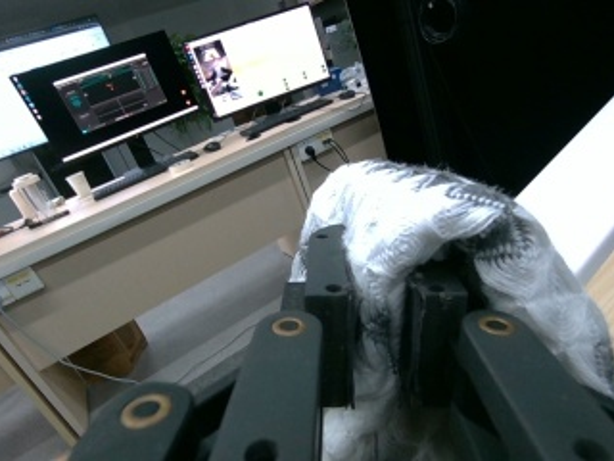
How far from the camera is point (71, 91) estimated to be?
5.533 feet

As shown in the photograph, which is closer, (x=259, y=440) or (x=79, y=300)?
(x=259, y=440)

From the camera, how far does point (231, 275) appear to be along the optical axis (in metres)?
2.441

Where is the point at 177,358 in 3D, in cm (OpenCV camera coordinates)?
(-57.2, 56.9, 188.8)

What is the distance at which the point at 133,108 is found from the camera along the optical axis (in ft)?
5.945

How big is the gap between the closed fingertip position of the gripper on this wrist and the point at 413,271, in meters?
0.031

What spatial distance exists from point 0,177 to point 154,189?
3.771 m

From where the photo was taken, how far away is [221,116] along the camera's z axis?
1.956 meters

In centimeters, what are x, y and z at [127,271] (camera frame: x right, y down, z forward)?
(-64.9, 15.1, 155.5)

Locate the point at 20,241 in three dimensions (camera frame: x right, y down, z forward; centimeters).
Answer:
(-95.5, 3.6, 144.5)

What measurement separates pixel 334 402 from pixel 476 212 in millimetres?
46

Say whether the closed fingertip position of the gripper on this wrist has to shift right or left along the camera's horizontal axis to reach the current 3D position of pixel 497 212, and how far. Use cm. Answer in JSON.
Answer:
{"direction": "right", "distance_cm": 1.9}

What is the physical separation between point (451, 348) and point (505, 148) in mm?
1501

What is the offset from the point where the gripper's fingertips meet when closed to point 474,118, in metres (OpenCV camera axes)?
(0.574, -0.401, 1.311)

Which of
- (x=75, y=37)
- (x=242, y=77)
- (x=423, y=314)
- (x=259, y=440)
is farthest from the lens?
(x=75, y=37)

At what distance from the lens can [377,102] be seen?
1520mm

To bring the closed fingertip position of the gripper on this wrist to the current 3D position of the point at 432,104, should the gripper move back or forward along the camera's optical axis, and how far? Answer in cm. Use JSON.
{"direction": "forward", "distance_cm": 136.7}

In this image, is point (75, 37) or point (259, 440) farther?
point (75, 37)

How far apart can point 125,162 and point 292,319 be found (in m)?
2.164

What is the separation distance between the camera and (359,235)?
3.59 inches

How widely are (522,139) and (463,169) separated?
287 millimetres

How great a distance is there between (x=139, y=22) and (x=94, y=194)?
410.1 centimetres

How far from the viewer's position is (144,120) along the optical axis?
184.7cm

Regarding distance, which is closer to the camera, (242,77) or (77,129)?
(77,129)

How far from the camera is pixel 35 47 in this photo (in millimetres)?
4121

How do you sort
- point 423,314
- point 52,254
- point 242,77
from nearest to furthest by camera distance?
1. point 423,314
2. point 52,254
3. point 242,77

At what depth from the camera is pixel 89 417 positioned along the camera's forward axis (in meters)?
1.738
